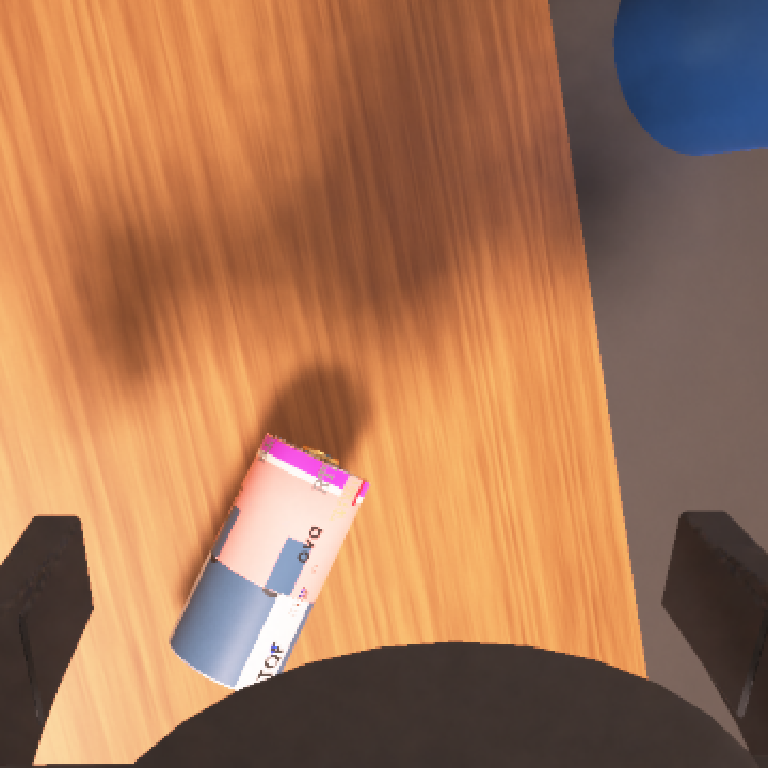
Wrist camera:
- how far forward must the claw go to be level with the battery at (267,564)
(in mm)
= 28
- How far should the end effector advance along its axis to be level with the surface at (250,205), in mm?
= 73
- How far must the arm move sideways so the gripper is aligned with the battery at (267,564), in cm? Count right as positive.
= -2
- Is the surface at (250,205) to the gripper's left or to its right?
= left
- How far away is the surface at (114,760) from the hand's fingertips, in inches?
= 4
